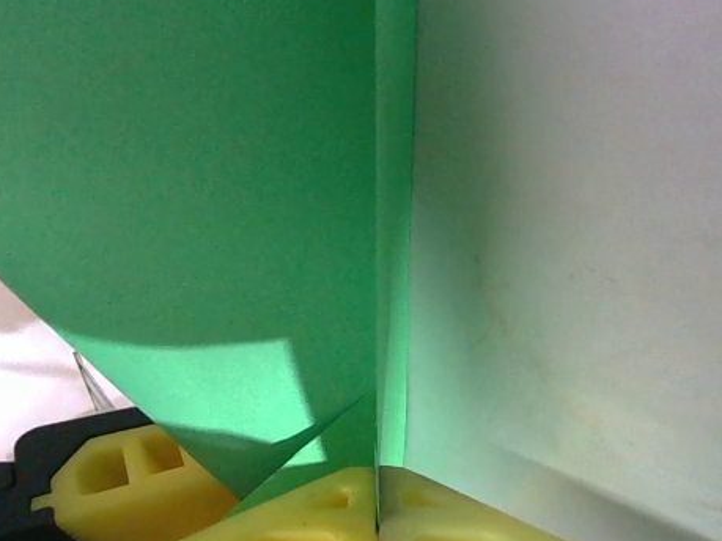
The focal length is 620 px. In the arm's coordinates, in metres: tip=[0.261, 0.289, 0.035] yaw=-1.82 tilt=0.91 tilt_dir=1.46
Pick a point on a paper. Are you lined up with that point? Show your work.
Paper: pixel (153, 106)
Where the gripper would land if lowered straight down: (488, 424)
Error right in the image ≈ -0.037 m
Error up in the image ≈ 0.053 m
Image right, in the arm's axes = (cos(yaw), sin(yaw)) = (cos(-1.82), sin(-1.82)) = (-0.247, -0.969)
Image up, in the arm's axes = (-sin(yaw), cos(yaw)) = (0.969, -0.247)
Move = error right × image right + error up × image up = -0.037 × (-0.247, -0.969) + 0.053 × (0.969, -0.247) = (0.060, 0.023) m
Goal = tip + move = (0.261, 0.289) + (0.060, 0.023) = (0.321, 0.312) m
Distance to move = √(0.060² + 0.023²) = 0.064 m
Lined up (within 0.02 m)? 0.064 ≥ 0.02, so no
